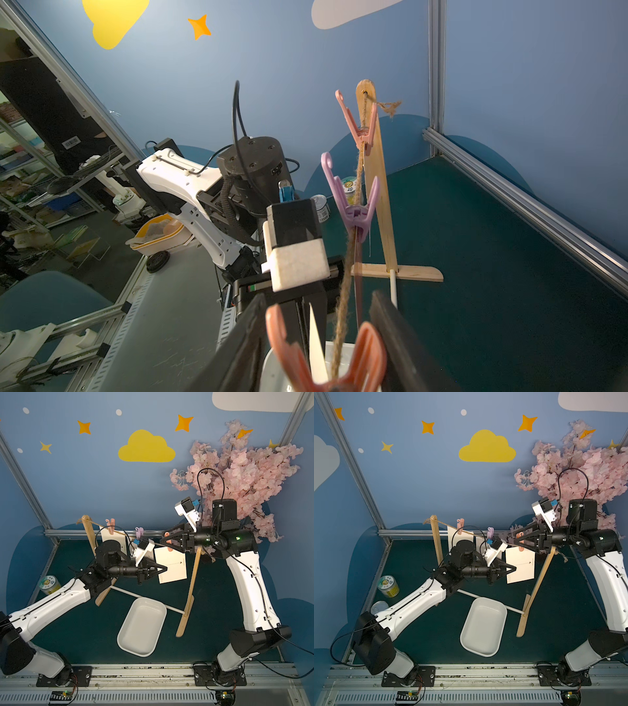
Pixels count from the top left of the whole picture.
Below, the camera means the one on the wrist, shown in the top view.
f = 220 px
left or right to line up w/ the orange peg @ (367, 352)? Should be right.
